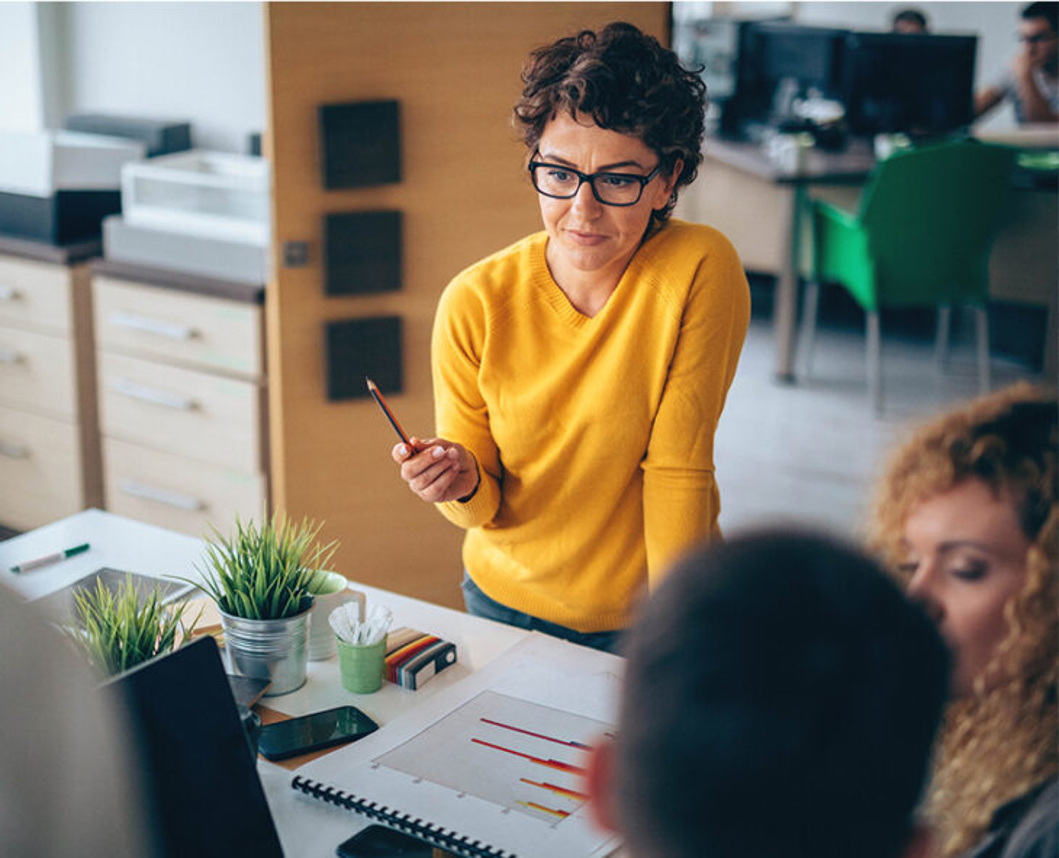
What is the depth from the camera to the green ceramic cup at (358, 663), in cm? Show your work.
Edges: (360, 643), (360, 694)
Physical size parallel to the image plane ≈ 5.9 cm
Size in pixels = 694 - 643 = 51 px
Focal length ≈ 1170 px
Distance from the camera = focal length × physical size / size in pixels = 1170 × 5.9 / 51 = 135.4 cm
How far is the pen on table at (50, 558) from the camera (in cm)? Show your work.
Edges: (11, 572), (90, 546)
Physical size parallel to the image plane ≈ 11.6 cm
Size in pixels = √((90 - 11)² + (572 - 546)²) = 83 px
Distance from the camera = focal length × physical size / size in pixels = 1170 × 11.6 / 83 = 163.5 cm
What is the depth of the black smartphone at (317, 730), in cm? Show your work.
Edges: (257, 748), (375, 721)
Physical size parallel to the image plane ≈ 13.1 cm
Size in pixels = √((375 - 257)² + (748 - 721)²) = 121 px
Distance from the camera = focal length × physical size / size in pixels = 1170 × 13.1 / 121 = 126.7 cm
